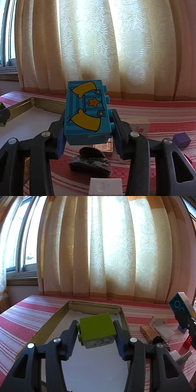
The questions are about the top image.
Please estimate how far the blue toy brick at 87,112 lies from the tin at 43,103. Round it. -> 34 cm.
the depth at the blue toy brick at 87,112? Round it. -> 10 cm.
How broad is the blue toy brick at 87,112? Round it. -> 4 cm.
